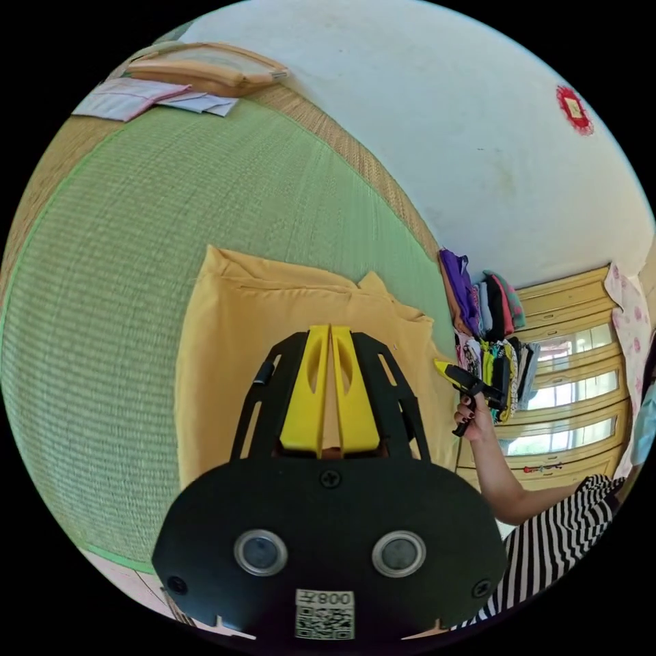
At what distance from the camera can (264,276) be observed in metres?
0.220

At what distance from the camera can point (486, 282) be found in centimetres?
132.2

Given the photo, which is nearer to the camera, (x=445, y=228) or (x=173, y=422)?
(x=173, y=422)

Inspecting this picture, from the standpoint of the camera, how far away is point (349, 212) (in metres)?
0.400

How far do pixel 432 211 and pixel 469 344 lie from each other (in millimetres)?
803

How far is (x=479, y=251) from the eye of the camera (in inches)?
44.58

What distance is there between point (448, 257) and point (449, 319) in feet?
1.256

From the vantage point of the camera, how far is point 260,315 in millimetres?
208

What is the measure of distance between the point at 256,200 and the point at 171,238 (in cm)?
14.3

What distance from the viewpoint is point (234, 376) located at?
17.7 cm

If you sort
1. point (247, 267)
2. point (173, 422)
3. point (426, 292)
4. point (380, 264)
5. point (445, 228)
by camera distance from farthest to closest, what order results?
point (445, 228) → point (426, 292) → point (380, 264) → point (247, 267) → point (173, 422)

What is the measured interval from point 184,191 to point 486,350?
131.3 centimetres

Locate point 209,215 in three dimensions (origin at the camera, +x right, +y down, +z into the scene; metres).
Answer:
(-0.153, -0.150, 0.188)

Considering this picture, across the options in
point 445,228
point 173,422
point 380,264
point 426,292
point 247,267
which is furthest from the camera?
point 445,228

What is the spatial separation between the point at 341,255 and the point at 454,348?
2.846ft

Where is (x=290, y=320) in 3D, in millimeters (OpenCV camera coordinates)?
(-49, -18, 236)

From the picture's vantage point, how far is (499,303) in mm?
1203

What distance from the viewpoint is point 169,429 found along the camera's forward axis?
141 mm

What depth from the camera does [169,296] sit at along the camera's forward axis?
15.6 centimetres

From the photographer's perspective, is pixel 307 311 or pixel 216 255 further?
pixel 307 311

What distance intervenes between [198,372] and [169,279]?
0.349 ft

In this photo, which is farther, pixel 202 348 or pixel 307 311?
pixel 307 311

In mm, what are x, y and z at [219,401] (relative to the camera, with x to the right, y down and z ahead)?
(-105, 63, 158)
